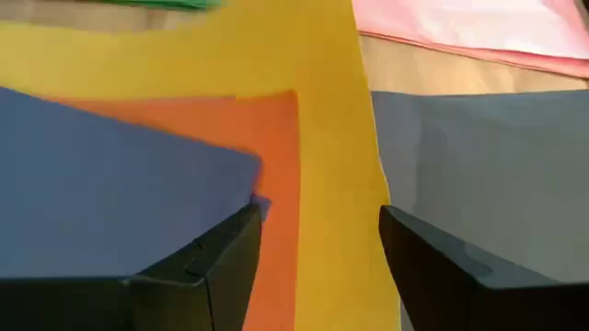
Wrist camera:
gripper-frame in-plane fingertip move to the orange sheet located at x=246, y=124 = Left by 0.042 m, up by 0.013 m.
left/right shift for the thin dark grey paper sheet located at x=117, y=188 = Left by 0.108 m.
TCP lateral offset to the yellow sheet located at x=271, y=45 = Left by 0.028 m.
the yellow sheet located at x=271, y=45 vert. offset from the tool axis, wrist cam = Up by 0.062 m.
